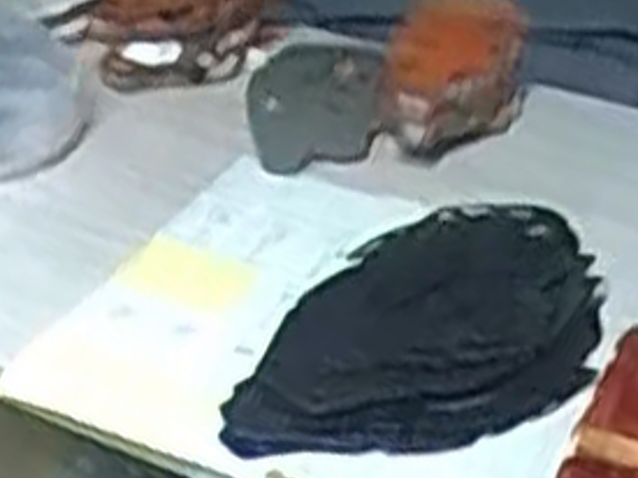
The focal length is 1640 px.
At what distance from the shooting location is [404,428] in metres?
1.028

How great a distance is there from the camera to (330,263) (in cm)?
117.5

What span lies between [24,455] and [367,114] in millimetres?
447

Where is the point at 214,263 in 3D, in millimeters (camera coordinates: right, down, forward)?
(-77, 18, 1210)

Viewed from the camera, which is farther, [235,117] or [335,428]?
[235,117]

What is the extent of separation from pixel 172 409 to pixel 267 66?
44.7cm

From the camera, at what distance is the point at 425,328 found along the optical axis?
3.412 ft

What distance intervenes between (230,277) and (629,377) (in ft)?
1.283

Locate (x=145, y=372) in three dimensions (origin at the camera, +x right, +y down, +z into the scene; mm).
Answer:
(-118, 91, 1111)

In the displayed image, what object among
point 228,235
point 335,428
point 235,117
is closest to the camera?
point 335,428

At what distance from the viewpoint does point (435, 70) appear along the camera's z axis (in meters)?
1.323

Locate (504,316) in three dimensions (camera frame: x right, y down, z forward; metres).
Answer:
(0.119, 0.050, 1.073)

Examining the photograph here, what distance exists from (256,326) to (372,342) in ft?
0.453

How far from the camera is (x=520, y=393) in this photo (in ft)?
3.419

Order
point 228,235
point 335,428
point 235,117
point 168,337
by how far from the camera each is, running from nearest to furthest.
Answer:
point 335,428, point 168,337, point 228,235, point 235,117

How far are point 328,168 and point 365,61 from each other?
0.110 meters

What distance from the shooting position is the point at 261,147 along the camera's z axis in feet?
4.428

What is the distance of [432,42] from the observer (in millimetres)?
1357

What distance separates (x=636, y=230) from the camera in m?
1.245

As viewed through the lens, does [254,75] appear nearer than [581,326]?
No

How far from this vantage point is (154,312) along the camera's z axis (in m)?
1.150

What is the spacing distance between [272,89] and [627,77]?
584 mm
